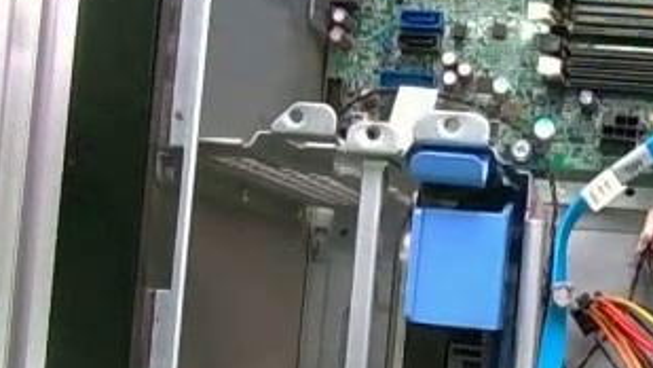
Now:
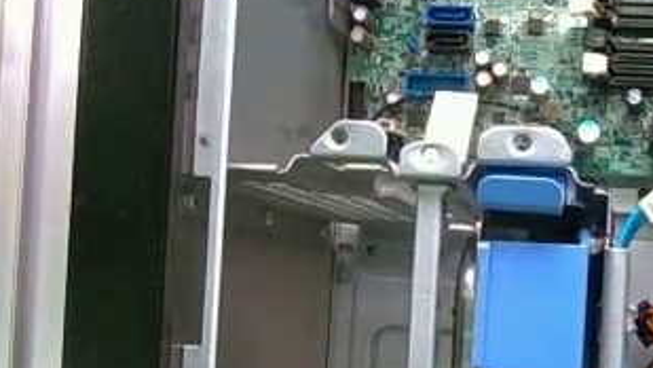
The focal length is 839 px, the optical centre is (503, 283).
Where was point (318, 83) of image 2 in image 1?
[297, 77]
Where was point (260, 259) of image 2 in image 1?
[237, 233]
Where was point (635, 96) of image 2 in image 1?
[587, 97]
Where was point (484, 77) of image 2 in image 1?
[450, 76]
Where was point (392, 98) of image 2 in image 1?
[364, 92]
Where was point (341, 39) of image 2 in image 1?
[321, 38]
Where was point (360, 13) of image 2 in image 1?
[339, 15]
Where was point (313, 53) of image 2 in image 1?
[294, 50]
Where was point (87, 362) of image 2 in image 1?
[72, 301]
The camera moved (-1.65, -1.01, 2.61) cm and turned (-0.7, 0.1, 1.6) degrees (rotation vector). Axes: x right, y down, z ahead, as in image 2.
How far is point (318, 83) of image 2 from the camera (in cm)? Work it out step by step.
Same point in image 1: (297, 77)
Lens distortion: small
Without the rotation = (297, 77) rotated by (0.7, -0.1, -1.6) degrees = (289, 72)
Parallax in x = 289 - 318 = -29 px
Pixels from centre = 289 - 503 = -214 px
Depth = (focal length × move right - pixels from centre × move ahead) / parallax = (839 × (-1.65) - (-214) × 2.61) / (-29) = (-1384.35 - (-558.54)) / (-29) = -825.81 / (-29) = 28.5 cm
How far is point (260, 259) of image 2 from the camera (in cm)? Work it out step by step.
Same point in image 1: (237, 233)
Lens distortion: small
Without the rotation = (237, 233) rotated by (0.7, -0.1, -1.6) degrees = (234, 230)
Parallax in y = 230 - 259 = -29 px
Pixels from centre = 230 - 283 = -53 px
Depth = (focal length × move down - pixels from centre × move ahead) / parallax = (839 × (-1.01) - (-53) × 2.61) / (-29) = (-847.39 - (-138.33)) / (-29) = -709.06 / (-29) = 24.5 cm
